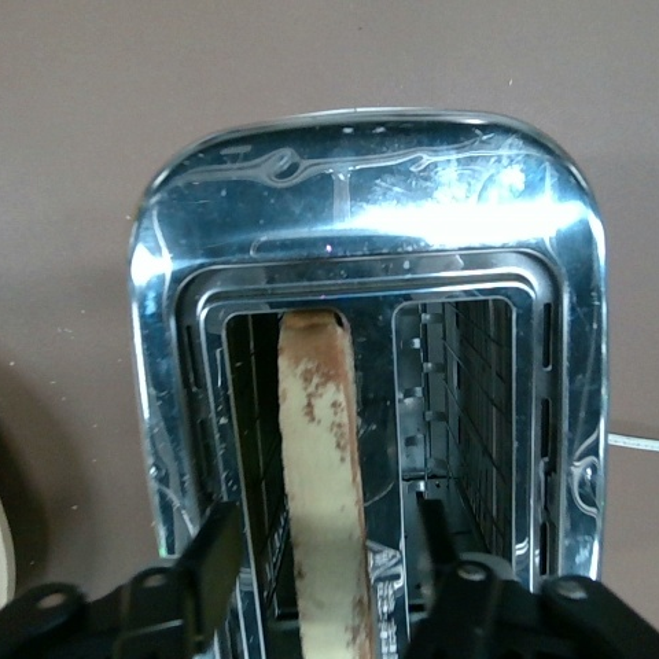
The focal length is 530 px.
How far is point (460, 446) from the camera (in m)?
0.31
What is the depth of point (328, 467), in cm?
13.3
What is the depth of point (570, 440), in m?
0.17
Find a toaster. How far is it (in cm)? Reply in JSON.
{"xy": [446, 229], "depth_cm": 15.2}
